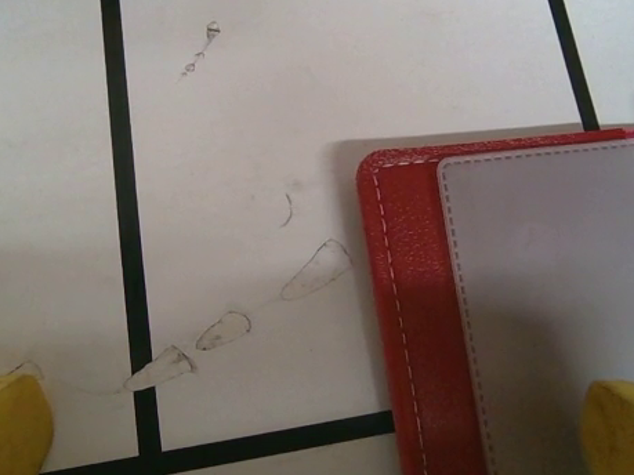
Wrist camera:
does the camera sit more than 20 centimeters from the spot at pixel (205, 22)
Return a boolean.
False
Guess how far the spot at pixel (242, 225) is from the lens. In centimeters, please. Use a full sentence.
Relative to the camera, the spot at pixel (242, 225) sits at a depth of 10.6 centimeters.
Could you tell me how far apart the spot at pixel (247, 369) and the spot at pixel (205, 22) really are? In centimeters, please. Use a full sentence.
Measured in 3D, the distance from the spot at pixel (247, 369) to the spot at pixel (205, 22) is 7.1 centimeters.
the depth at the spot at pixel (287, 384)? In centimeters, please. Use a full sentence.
The distance from the camera to the spot at pixel (287, 384) is 10.2 centimeters.
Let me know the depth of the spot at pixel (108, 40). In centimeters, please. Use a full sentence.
In camera coordinates, the spot at pixel (108, 40) has a depth of 10.9 centimeters.
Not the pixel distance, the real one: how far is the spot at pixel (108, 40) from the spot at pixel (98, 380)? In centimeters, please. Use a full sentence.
Taking depth into account, the spot at pixel (108, 40) and the spot at pixel (98, 380) are 6.7 centimeters apart.
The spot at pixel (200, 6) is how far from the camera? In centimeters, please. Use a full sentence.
From the viewpoint of this photo, the spot at pixel (200, 6) is 11.3 centimeters away.
